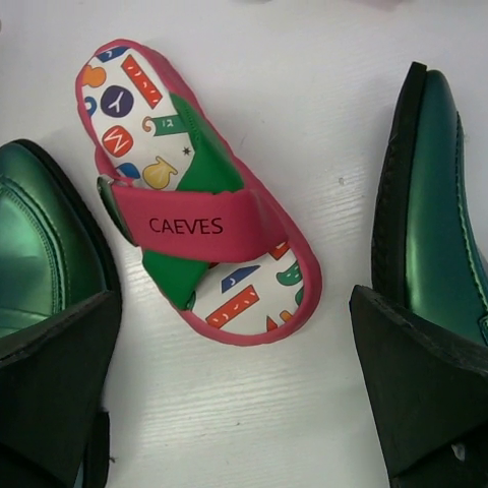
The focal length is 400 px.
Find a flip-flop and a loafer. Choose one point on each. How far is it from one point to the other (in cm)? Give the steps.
Flip-flop: at (227, 254), depth ≈ 23.3 cm
Loafer: at (432, 269), depth ≈ 20.2 cm
Difference in the image plane ≈ 10.6 cm
Depth difference = 23.3 − 20.2 = 3.1 cm
Straight-line distance = √(difference in the image plane² + depth difference²) = √(10.6² + 3.1²) = 11.0 cm
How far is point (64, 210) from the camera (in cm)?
30.5
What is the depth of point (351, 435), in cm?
29.6
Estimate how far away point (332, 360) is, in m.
0.299
